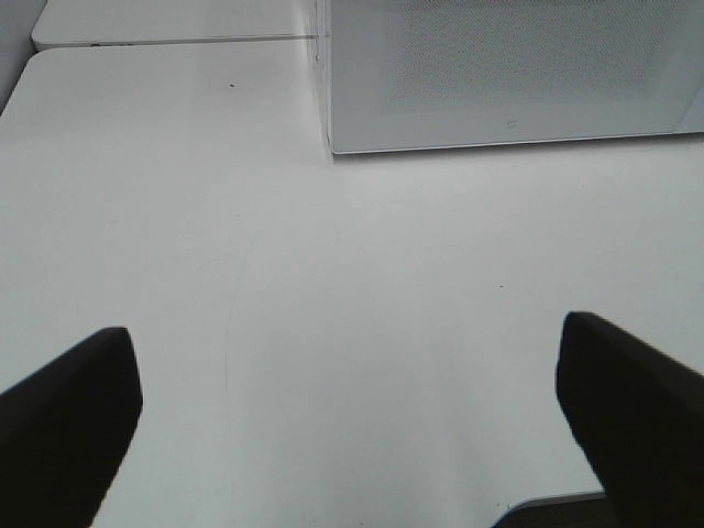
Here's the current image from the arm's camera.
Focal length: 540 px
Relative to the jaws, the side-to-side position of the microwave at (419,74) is 0.068 metres to the right.
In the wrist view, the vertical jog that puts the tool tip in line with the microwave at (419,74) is 0.039 metres up.
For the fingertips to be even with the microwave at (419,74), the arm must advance 0.400 metres.
